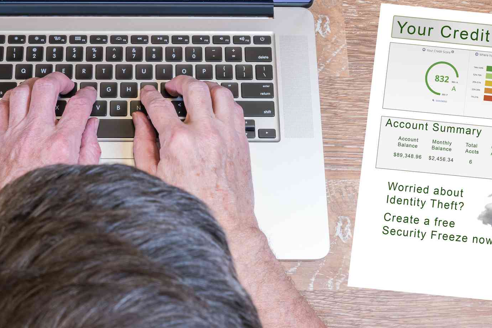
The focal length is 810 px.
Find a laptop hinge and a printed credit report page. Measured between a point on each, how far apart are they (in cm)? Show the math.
Laptop hinge: at (129, 9), depth ≈ 76.8 cm
Printed credit report page: at (469, 156), depth ≈ 77.1 cm
Offset across the image ≈ 35.4 cm
Depth offset = 77.1 - 76.8 = 0.3 cm
Distance = sqrt(offset across the image^2 + depth offset^2) = sqrt(35.4^2 + 0.3^2) = 35.4 cm
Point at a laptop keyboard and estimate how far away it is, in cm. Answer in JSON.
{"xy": [134, 73], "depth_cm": 75.2}
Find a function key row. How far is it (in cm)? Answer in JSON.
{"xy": [126, 38], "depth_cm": 76.2}
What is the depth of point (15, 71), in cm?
74.8
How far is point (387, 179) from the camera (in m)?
0.77
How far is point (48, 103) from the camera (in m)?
0.72
